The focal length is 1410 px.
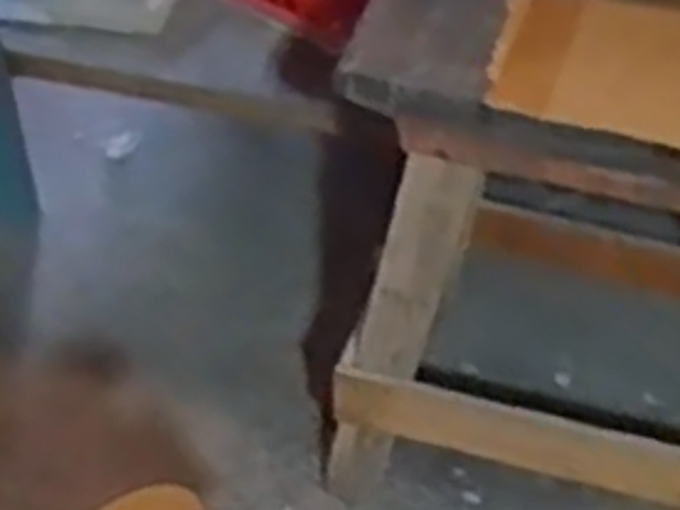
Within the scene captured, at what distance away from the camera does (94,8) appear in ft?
5.859

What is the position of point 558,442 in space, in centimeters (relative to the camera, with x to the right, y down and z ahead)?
(24.0, 20.6, 153.8)

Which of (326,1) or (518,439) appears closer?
(518,439)

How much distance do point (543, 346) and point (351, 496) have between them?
33.4 cm

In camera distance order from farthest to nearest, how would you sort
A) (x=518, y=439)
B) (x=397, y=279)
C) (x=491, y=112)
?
1. (x=518, y=439)
2. (x=397, y=279)
3. (x=491, y=112)

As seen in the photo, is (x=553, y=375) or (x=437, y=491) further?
(x=553, y=375)

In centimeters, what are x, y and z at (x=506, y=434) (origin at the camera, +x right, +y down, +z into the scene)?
(18.4, 19.9, 154.7)

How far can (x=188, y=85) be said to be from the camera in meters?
1.789

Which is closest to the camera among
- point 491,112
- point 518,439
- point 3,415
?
point 491,112

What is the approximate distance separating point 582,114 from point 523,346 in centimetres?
67.9

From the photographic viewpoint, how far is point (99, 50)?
1795mm

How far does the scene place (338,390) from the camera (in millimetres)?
1542

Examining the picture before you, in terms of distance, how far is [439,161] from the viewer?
127.8 cm

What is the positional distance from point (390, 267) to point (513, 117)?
0.276 m

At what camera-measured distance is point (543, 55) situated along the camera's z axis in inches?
48.10

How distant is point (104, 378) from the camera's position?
1701 mm

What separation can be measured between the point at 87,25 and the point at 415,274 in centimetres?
64.0

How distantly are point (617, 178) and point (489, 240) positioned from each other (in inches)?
20.92

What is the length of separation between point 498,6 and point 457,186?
168 millimetres

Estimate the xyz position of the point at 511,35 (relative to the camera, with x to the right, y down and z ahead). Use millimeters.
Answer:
(151, -193, 1232)

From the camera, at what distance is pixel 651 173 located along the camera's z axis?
3.931 ft

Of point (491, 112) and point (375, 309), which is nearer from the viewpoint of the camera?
point (491, 112)

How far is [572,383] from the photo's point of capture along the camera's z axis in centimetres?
180.4
